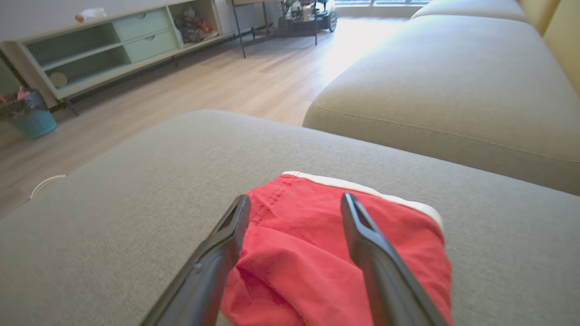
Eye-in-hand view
does the pale green sideboard seen at [112, 44] exceed 3 metres in distance from the camera

No.

quick q: the spot at pixel [56, 291] farther from cam than the floor seen at [227, 80]?

No.

Could you work out the distance between the spot at pixel [65, 41] and the spot at pixel [306, 86]?

About 1.71 metres.

Would the spot at pixel [416, 52] be more than 2 metres from the camera in this shot?

No.

